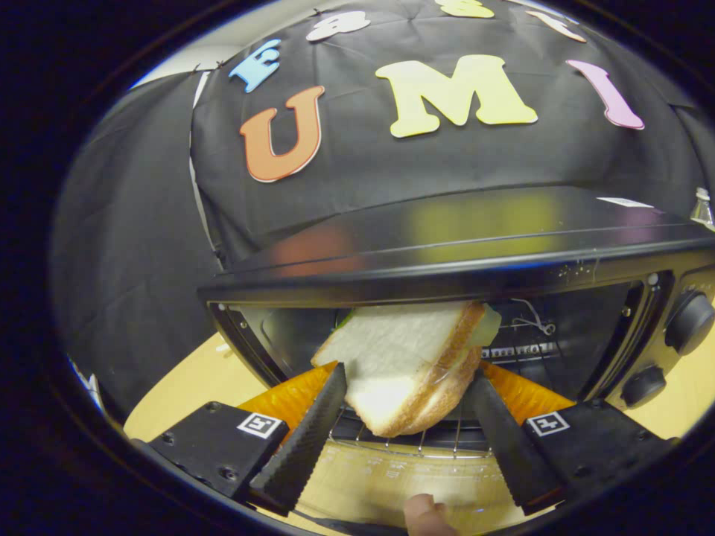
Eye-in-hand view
Find the depth of point (397, 288). Answer in a sentence. -> The depth at point (397, 288) is 8.2 cm.
What is the distance between the camera and point (363, 124)? Answer in a sentence. -> The camera is separated from point (363, 124) by 48.4 cm.
checking depth order, point (594, 277) or point (380, 145) nearer the camera? Answer in a sentence. -> Between point (594, 277) and point (380, 145), the one more in the foreground is point (594, 277).
what depth is point (377, 385) at
Answer in a sentence. -> From the lens, point (377, 385) is about 11.8 cm away.
So how far away from us is point (376, 361) in this picture? Answer in a sentence. -> Point (376, 361) has a depth from the camera of 12.6 cm.
Estimate the camera's range to point (350, 393). Answer in a sentence. -> In this image, the depth of point (350, 393) is roughly 12.8 cm.
